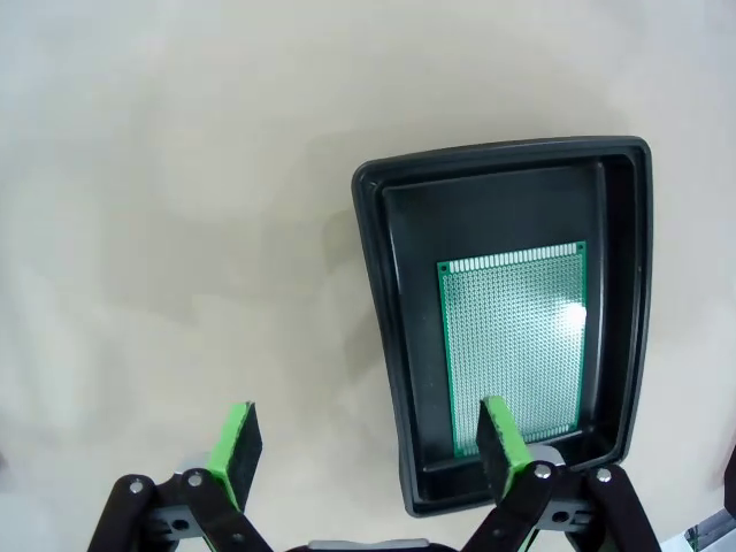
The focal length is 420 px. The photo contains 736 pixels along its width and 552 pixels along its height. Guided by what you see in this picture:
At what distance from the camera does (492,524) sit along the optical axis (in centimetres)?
8.0

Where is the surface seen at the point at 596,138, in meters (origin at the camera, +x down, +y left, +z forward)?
(-0.061, -0.098, 0.152)

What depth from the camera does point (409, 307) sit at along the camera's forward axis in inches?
7.93

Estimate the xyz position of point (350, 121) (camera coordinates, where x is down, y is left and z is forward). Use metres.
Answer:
(-0.072, 0.008, 0.177)

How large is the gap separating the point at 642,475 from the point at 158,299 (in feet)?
1.189

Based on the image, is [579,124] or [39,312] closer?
[579,124]

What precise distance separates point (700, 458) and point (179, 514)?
1.281 feet

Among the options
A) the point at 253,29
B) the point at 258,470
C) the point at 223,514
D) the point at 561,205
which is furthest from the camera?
the point at 258,470

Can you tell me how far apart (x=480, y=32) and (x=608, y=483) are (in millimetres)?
187

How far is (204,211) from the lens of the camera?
187mm

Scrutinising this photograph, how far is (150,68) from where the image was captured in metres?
0.165

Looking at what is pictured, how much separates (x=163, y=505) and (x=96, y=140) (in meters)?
0.181

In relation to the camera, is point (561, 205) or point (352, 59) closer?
point (352, 59)

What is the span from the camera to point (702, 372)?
0.224m

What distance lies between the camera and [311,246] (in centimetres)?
19.4

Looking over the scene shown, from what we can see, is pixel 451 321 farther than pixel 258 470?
No

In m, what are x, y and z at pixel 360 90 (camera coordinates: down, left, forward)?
(-0.086, 0.003, 0.173)

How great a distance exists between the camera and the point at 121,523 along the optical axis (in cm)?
7.4

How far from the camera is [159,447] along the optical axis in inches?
9.05

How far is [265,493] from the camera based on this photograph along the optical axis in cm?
24.1

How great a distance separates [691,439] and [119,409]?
42.5 centimetres

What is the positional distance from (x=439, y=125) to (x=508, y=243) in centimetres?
6.5

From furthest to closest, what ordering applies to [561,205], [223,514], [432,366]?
[432,366], [561,205], [223,514]
